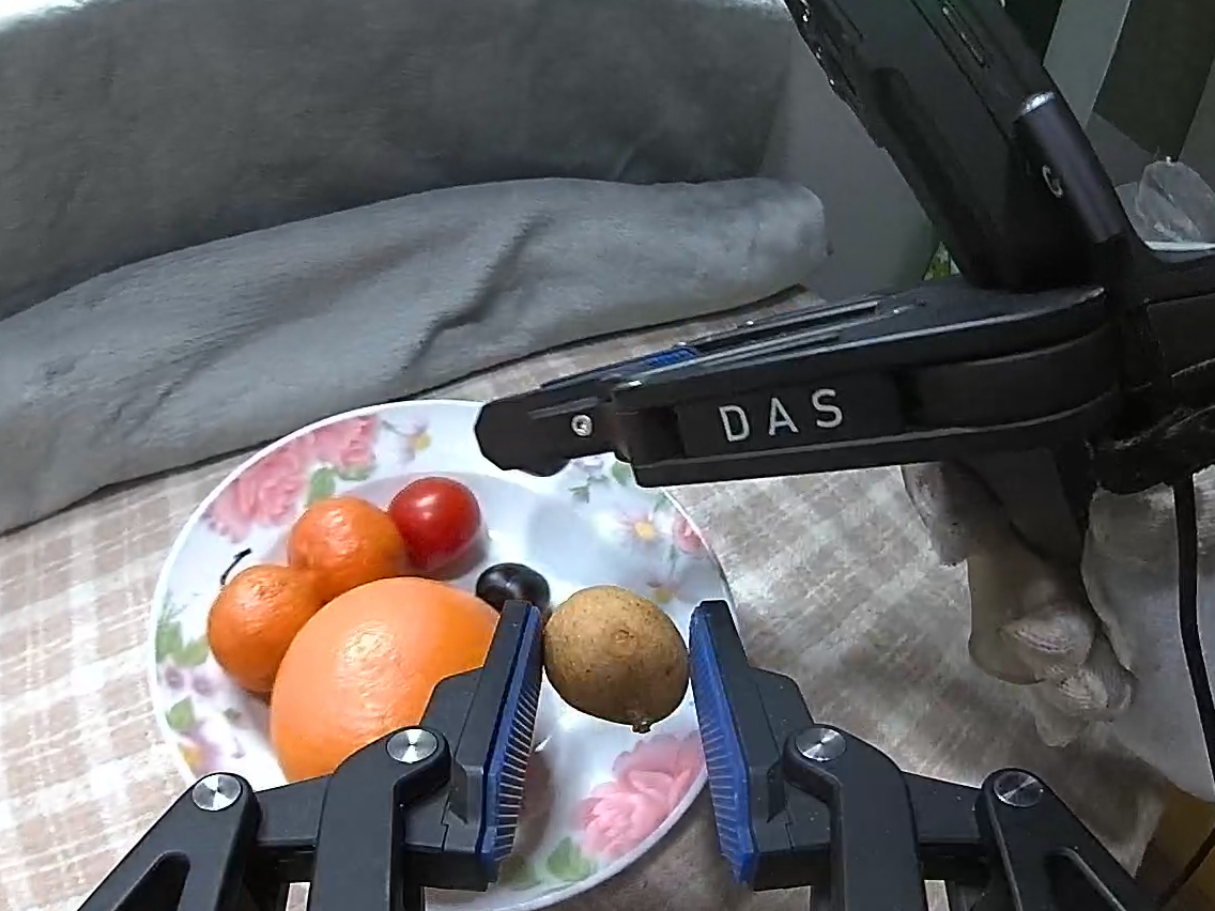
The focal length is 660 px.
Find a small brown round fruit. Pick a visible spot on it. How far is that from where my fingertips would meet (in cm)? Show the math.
Where the fingertips would meet: at (615, 623), depth ~ 13.1 cm
Small brown round fruit: at (614, 650), depth ~ 11.8 cm
Ahead = object depth - fingertip depth = 11.8 - 13.1 = -1.3 cm
Right of the fingertips ~ 0.0 cm
Down from the fingertips ~ 0.2 cm
Total distance = sqrt(ahead**2 + right**2 + down**2) = sqrt((-1.3)**2 + 0.0**2 + 0.2**2) = 1.3 cm
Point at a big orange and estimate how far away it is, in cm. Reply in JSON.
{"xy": [358, 669], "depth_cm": 12.6}
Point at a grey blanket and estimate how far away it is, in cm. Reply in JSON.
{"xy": [108, 245], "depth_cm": 20.7}
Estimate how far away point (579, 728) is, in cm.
18.5
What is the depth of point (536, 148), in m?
0.318
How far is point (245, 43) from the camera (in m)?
0.195
